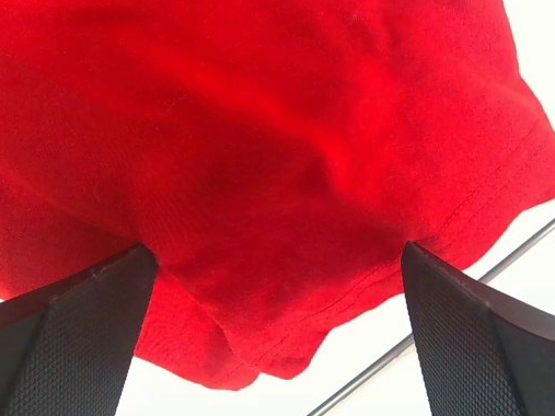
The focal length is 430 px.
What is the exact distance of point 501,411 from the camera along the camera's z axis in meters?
0.076

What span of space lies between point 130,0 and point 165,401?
0.174 meters

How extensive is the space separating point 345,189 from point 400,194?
2.0 cm

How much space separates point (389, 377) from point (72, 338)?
7.75 inches

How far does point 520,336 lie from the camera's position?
7.0cm

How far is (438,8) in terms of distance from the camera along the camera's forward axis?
126 millimetres

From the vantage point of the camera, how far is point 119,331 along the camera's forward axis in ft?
0.391

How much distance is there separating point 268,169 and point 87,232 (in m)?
0.059

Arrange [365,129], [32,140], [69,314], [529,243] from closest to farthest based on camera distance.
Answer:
1. [69,314]
2. [32,140]
3. [365,129]
4. [529,243]

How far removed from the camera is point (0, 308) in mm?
89

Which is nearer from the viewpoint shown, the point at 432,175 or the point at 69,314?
the point at 69,314

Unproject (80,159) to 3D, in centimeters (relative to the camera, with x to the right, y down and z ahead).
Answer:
(-5.4, -1.3, 11.9)

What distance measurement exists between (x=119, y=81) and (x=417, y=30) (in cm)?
8.8

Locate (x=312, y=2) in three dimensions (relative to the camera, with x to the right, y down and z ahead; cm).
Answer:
(1.0, -5.7, 11.7)

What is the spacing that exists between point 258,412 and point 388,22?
203mm

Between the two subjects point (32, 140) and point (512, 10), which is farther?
point (512, 10)

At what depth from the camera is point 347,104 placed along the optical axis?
0.435 ft

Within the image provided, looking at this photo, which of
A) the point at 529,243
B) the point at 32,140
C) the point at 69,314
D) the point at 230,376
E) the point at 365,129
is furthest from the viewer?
the point at 529,243

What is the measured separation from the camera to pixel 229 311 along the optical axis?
15.5cm

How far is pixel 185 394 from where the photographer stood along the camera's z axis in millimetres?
206

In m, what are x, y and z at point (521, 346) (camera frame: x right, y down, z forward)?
(0.040, 0.023, 0.069)

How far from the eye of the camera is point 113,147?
12.0 centimetres

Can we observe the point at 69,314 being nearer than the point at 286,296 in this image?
Yes
